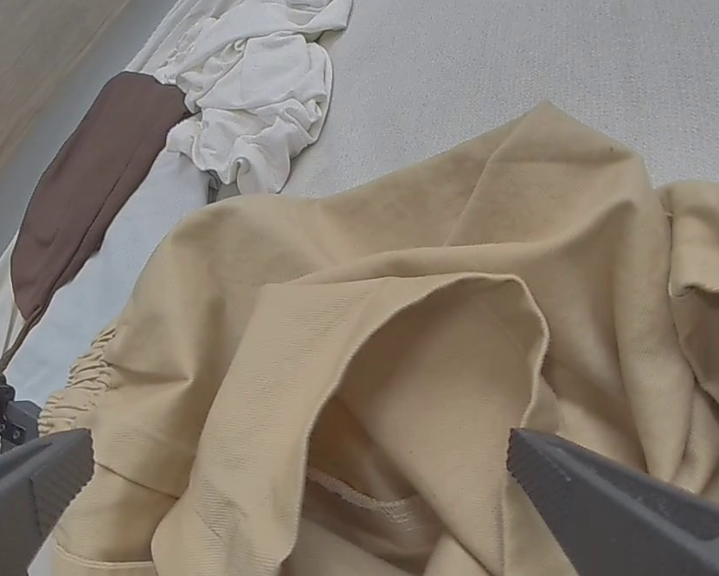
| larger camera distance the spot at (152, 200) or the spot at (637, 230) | the spot at (152, 200) |
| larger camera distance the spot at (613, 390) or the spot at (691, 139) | the spot at (691, 139) |
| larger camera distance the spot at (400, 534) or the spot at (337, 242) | the spot at (337, 242) |
